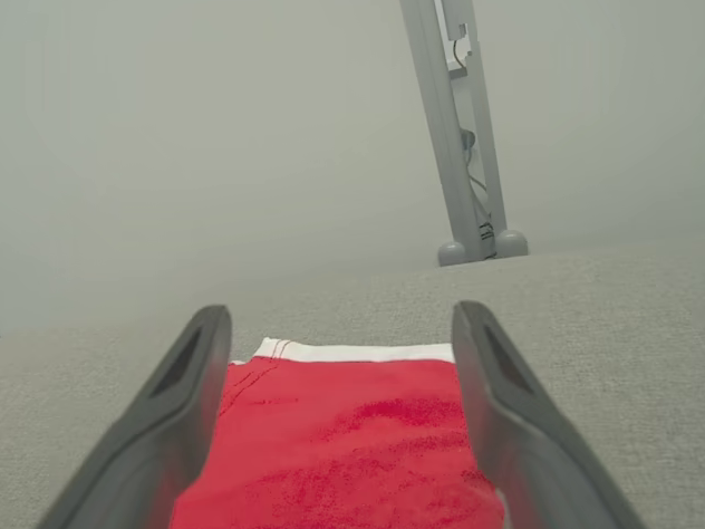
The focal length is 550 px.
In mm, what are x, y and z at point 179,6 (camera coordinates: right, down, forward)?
(-215, -320, 676)

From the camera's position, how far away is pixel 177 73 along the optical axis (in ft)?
2.357

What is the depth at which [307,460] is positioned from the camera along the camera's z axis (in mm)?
207

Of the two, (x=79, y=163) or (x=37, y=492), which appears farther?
(x=79, y=163)

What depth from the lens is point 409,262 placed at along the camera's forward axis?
0.774 meters

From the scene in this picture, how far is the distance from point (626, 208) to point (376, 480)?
1.936ft

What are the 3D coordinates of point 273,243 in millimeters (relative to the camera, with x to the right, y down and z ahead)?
(-118, -30, 816)

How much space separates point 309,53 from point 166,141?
24.9cm

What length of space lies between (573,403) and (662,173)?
48.5 cm

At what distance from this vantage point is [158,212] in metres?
0.836

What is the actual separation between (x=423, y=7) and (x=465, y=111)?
0.127m

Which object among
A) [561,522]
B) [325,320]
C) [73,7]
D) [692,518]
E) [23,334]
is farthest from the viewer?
[73,7]

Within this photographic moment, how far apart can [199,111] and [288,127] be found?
12.7 centimetres

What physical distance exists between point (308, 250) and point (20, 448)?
0.494 m

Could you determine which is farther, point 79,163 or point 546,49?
point 79,163

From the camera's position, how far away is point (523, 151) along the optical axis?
0.672 metres

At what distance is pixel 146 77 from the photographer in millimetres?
731

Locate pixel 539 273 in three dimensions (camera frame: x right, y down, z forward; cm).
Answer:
(13.0, 0.7, 38.7)

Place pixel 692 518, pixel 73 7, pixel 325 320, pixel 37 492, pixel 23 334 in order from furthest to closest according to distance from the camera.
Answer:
pixel 73 7
pixel 23 334
pixel 325 320
pixel 37 492
pixel 692 518

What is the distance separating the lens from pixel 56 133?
809mm

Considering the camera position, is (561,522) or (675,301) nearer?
(561,522)

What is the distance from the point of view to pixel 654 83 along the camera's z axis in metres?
0.596

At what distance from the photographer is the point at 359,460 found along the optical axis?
20.4cm
